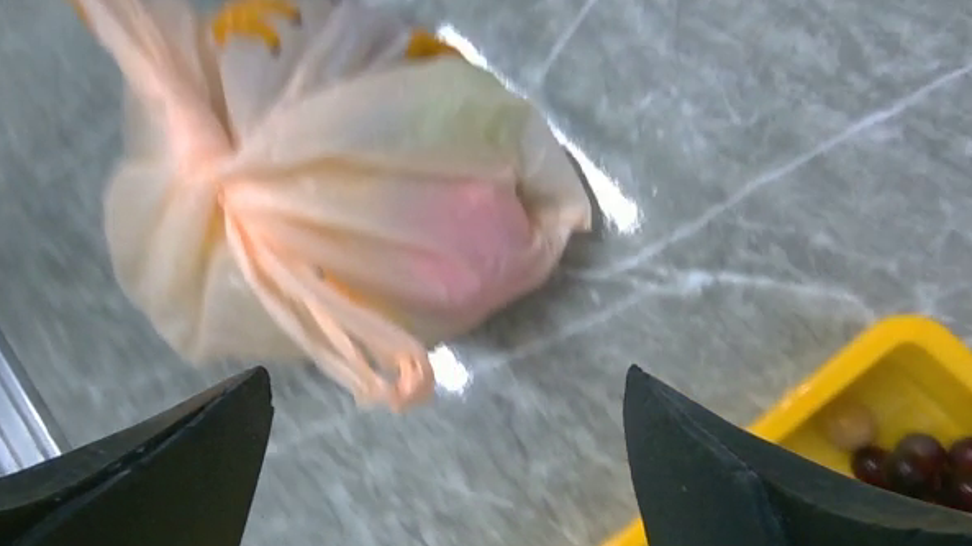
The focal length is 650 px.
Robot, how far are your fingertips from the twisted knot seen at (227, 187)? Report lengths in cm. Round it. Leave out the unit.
22

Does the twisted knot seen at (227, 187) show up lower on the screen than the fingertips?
no

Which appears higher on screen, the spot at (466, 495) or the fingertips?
the fingertips

